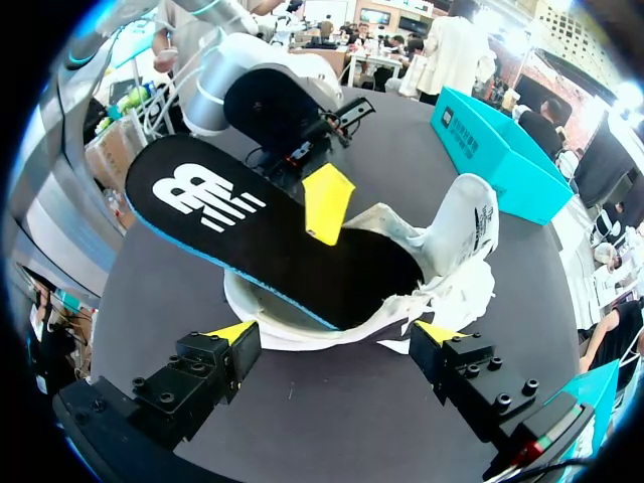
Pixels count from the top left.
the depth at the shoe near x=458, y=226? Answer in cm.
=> 13.7 cm
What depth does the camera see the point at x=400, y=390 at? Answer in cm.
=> 18.3 cm
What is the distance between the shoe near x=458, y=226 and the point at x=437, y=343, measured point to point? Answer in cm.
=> 9.3 cm
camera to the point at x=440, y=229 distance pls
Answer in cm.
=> 15.5 cm
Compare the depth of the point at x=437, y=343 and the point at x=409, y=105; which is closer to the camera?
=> the point at x=437, y=343
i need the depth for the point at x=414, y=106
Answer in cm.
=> 60.8 cm
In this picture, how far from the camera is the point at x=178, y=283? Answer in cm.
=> 21.7 cm
